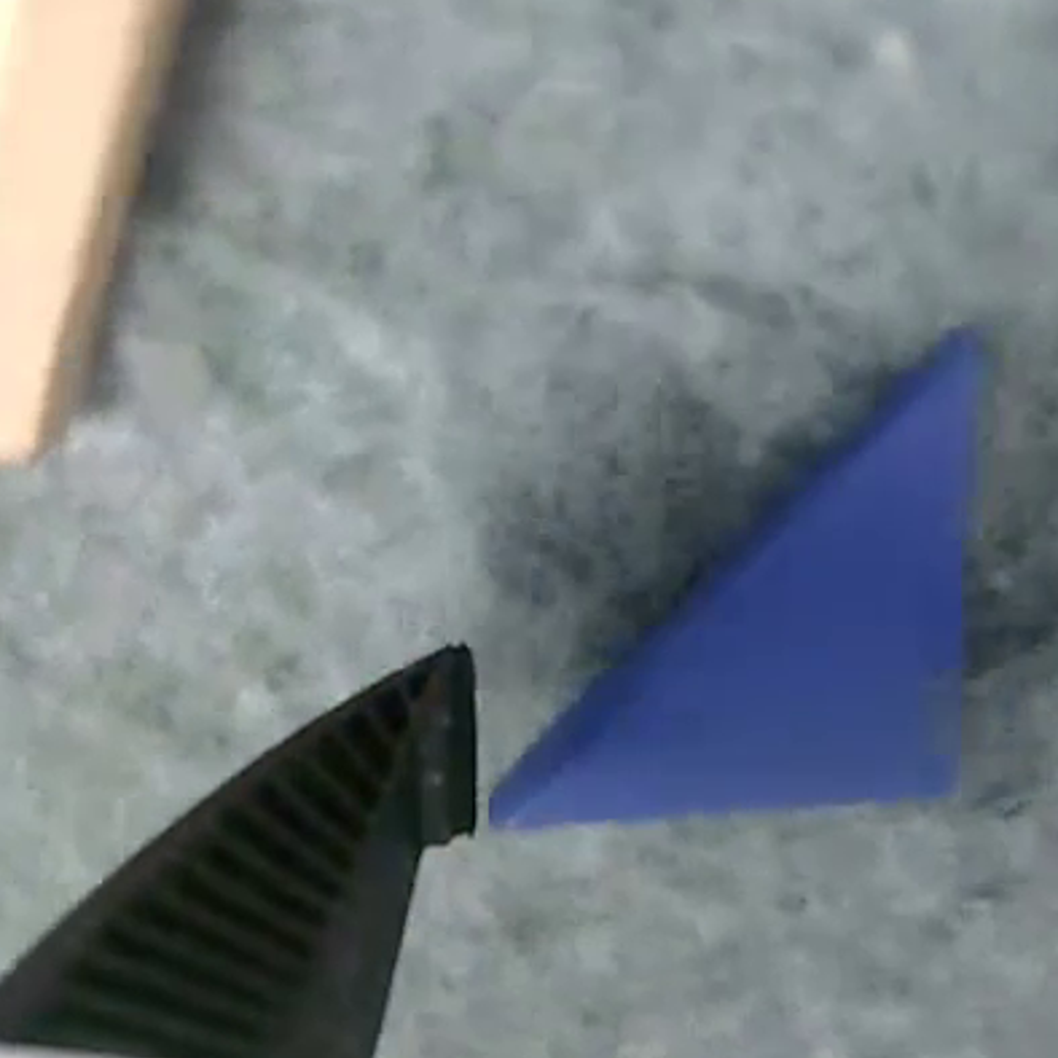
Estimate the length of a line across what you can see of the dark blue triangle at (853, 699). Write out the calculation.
Actual size ≈ 3.4 cm
Edges: (717, 565), (946, 791)
Apparent size = sqrt((946 - 717)^2 + (791 - 565)^2) = 322 px
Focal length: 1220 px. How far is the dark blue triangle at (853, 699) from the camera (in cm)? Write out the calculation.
Distance from the camera = focal length * actual size / apparent size = 1220 * 3.4 / 322 = 12.9 cm
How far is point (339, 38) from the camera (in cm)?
10.8
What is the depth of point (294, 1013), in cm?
8.3
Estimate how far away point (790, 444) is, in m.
0.12
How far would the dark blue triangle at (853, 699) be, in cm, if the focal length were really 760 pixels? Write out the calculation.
Distance from the camera = focal length * actual size / apparent size = 760 * 3.4 / 322 = 8.0 cm
